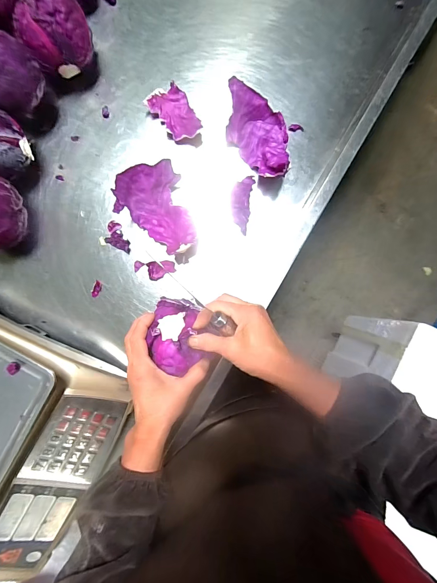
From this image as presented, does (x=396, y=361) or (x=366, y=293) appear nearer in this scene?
(x=396, y=361)

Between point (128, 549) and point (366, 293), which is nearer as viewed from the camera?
point (128, 549)

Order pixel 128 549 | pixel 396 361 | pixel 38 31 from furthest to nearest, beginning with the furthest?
1. pixel 396 361
2. pixel 38 31
3. pixel 128 549

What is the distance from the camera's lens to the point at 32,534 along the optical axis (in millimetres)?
403

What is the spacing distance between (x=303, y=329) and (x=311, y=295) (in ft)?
0.527

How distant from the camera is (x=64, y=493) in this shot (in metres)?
0.412

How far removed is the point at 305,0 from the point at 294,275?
0.932 m

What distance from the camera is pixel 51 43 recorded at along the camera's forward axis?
1.296 feet

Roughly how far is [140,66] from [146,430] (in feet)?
1.861

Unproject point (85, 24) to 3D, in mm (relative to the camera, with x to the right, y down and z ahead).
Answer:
(-197, -394, 408)

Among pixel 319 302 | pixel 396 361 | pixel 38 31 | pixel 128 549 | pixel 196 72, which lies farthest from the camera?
pixel 319 302

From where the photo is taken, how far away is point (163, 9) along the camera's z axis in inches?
18.47

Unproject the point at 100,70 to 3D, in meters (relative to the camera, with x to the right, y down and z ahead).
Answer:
(-0.201, -0.376, 0.470)

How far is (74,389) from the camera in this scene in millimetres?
386

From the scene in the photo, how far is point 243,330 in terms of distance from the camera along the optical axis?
32.0cm

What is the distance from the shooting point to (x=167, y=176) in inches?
17.06

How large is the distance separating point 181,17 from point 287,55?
19.1 centimetres

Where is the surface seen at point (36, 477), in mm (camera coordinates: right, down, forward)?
(-256, 262, 389)

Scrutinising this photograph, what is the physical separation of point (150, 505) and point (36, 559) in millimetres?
291

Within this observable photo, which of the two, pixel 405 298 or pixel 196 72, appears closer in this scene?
pixel 196 72

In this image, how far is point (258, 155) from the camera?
1.520ft

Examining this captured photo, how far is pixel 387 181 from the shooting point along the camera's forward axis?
1.280 meters

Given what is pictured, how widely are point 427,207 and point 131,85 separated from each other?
1357 mm
